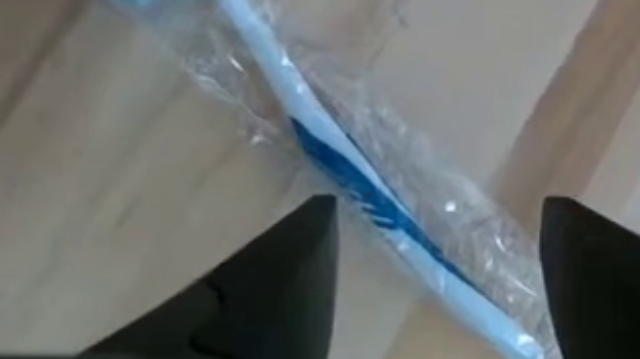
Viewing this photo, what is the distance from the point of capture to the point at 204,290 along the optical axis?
0.075 meters

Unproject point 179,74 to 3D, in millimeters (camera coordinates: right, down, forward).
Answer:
(-27, -20, 129)

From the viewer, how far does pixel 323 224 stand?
9.5 cm

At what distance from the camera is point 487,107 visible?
0.155 m

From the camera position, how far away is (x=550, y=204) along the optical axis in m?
0.104

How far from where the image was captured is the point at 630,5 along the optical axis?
16.4 centimetres

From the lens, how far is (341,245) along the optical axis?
5.92 inches

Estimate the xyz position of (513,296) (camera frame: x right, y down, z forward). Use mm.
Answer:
(50, 30, 172)

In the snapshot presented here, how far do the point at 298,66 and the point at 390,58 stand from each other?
0.021 metres

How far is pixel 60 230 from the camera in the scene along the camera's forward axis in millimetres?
129

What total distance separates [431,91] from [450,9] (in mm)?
19

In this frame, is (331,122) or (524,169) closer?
(331,122)

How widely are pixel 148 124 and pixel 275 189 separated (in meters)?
0.029

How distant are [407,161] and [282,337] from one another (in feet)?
0.271

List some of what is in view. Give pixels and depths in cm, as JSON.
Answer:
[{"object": "blue-and-white toothbrush", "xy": [360, 179], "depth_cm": 14.6}]

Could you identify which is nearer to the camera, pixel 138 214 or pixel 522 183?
pixel 138 214

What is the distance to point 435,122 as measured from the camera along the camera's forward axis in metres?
0.152
